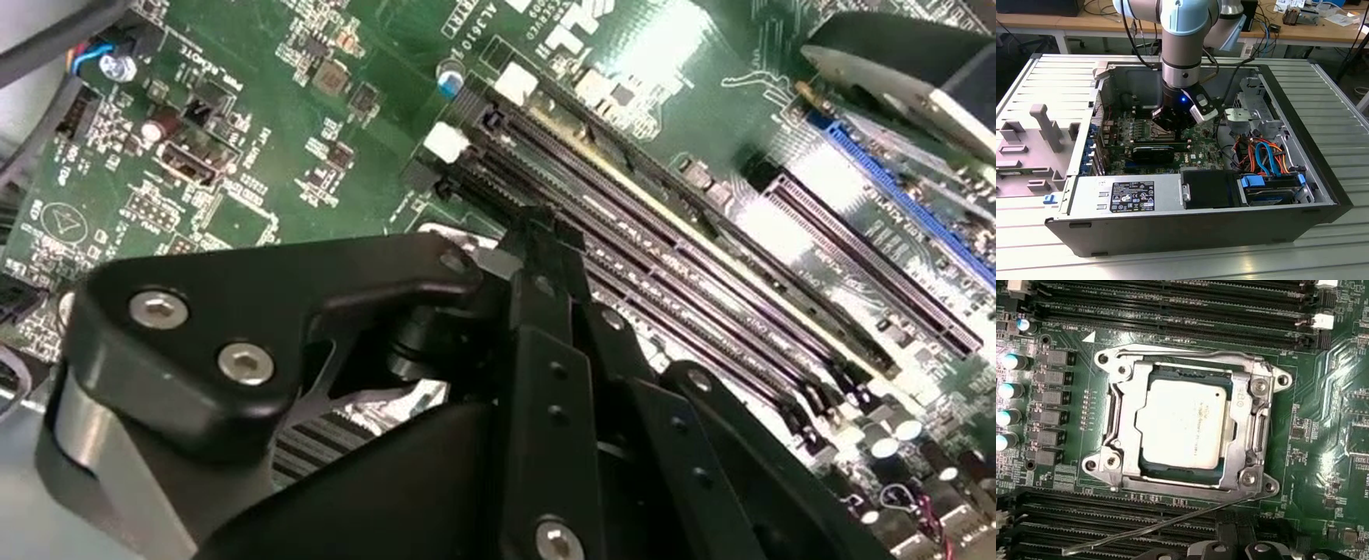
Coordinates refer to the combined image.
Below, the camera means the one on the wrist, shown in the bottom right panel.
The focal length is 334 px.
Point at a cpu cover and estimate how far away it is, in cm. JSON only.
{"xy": [1260, 421], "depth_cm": 16.6}
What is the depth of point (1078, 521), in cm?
17.0
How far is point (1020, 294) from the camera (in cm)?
16.0
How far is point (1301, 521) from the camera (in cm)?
17.3
